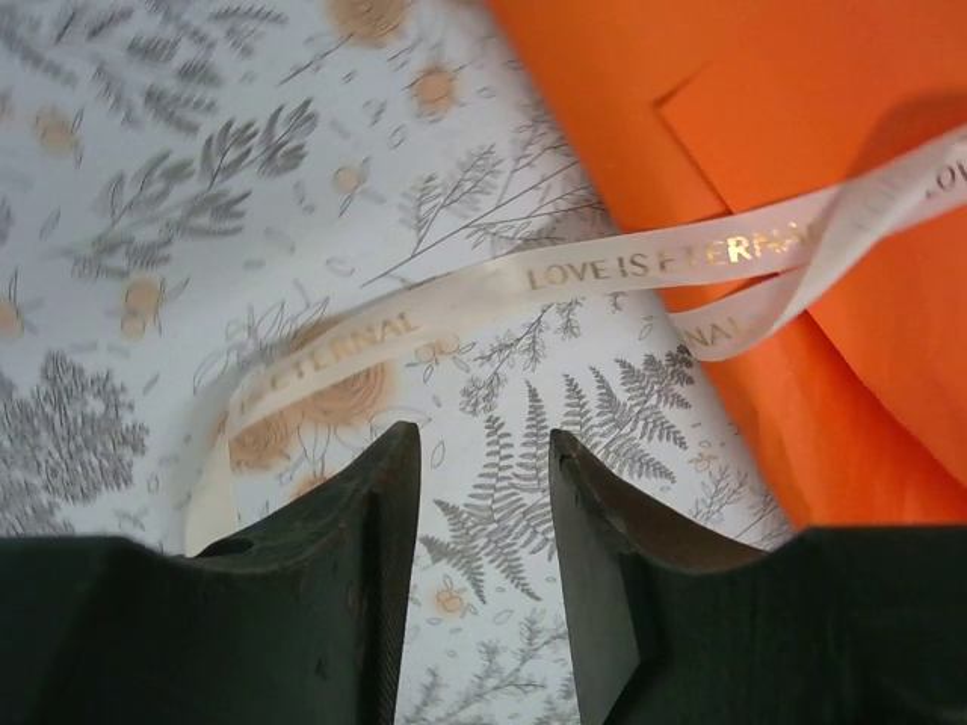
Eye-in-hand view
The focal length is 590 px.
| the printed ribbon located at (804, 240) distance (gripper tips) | 152 mm |
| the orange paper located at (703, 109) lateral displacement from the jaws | right 75 mm |
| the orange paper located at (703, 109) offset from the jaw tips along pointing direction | 116 mm |
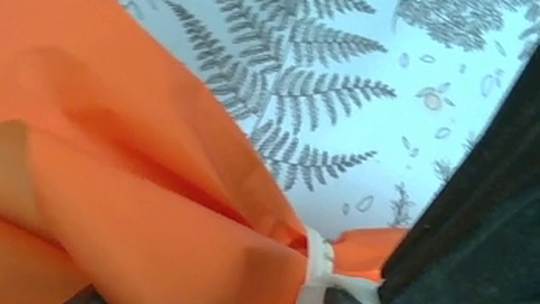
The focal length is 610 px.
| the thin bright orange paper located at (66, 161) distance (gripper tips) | 49 mm |
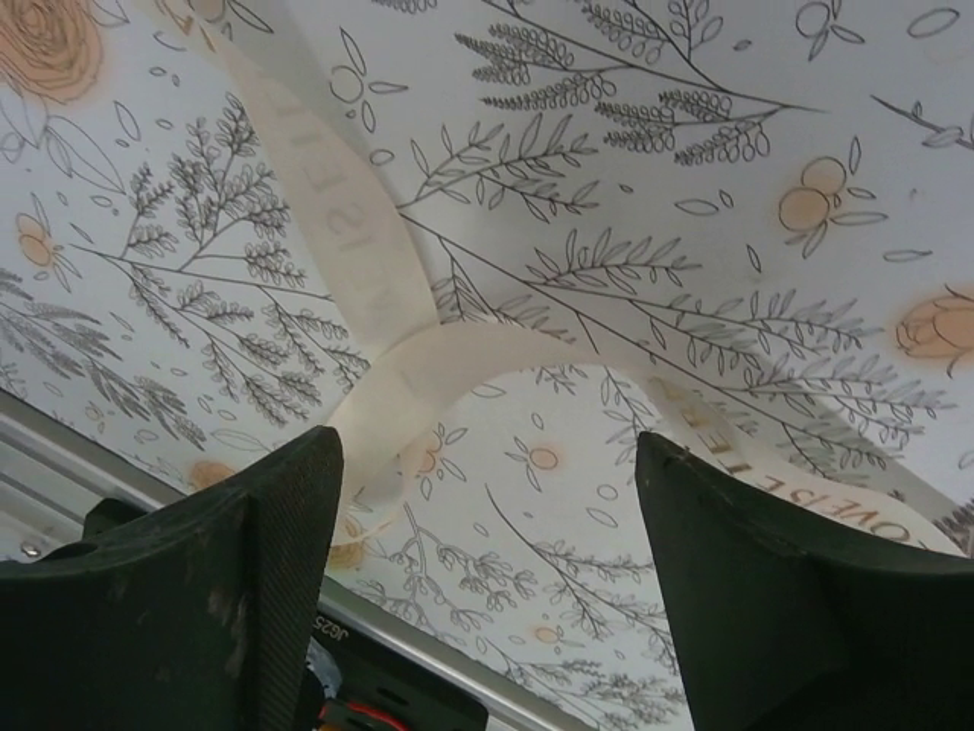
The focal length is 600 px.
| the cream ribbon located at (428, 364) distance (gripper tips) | 37 mm |
